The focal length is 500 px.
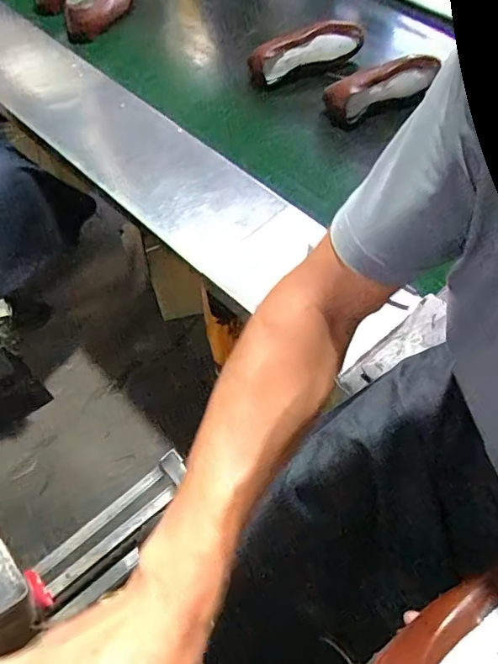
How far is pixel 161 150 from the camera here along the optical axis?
1051 mm

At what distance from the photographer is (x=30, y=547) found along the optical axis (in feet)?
4.07

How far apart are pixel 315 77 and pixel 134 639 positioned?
1.20 meters

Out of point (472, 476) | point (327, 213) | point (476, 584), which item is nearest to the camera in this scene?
point (476, 584)

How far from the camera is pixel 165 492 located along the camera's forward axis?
1.14 meters

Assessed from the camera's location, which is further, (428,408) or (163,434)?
(163,434)

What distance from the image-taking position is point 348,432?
23.35 inches

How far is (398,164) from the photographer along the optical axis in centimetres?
33.2

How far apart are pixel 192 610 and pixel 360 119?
41.50 inches

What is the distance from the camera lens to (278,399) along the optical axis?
0.36 m

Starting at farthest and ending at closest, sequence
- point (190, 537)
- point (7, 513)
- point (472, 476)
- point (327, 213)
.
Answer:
point (7, 513) > point (327, 213) > point (472, 476) > point (190, 537)

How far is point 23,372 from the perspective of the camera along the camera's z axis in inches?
58.46

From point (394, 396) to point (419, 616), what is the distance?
0.24 meters

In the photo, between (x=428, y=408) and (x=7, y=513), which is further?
(x=7, y=513)

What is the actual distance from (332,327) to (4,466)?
129.1 cm

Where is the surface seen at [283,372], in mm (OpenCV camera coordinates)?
(25, 30, 368)

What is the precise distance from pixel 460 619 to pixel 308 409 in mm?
226

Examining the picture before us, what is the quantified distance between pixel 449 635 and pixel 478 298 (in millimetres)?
272

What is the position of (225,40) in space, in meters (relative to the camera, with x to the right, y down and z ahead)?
(-0.067, -0.816, 1.413)

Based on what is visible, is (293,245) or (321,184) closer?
(293,245)

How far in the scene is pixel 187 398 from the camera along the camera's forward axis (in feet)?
5.11

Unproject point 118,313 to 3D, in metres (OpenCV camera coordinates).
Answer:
(-0.417, -0.060, 1.610)

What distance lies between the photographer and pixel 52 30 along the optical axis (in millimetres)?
1339
